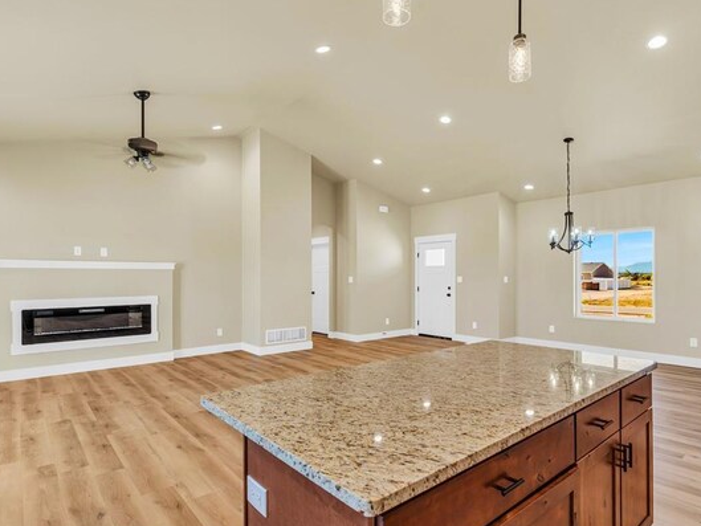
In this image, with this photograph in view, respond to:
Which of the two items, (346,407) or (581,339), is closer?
(346,407)

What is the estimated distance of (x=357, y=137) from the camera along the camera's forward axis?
6399 millimetres

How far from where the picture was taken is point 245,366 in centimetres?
591

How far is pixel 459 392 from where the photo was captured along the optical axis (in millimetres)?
1377

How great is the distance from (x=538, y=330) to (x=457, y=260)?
76.4 inches

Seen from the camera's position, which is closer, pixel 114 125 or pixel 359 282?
pixel 114 125

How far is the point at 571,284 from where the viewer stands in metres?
7.07

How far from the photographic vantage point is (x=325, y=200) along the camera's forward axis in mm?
8456

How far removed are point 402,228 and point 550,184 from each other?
308 cm

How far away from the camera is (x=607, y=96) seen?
432 centimetres

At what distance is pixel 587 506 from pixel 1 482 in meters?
3.26

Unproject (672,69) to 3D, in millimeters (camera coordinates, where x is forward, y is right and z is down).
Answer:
(3807, 2966, -1779)

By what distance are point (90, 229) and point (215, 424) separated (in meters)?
3.74

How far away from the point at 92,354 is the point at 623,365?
6.21 m

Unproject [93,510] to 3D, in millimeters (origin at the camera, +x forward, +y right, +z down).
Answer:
(2349, -1404, 1358)

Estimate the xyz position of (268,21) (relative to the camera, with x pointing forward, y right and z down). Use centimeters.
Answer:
(348, -66, -195)

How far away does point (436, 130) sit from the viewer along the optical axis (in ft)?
18.8

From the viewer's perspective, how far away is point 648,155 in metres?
5.41

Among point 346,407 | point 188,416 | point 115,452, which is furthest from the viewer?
point 188,416

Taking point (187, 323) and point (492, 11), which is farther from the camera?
point (187, 323)

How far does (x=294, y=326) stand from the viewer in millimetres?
7048

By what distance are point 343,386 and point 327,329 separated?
7401 millimetres

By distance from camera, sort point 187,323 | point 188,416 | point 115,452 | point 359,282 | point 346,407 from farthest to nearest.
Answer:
point 359,282, point 187,323, point 188,416, point 115,452, point 346,407
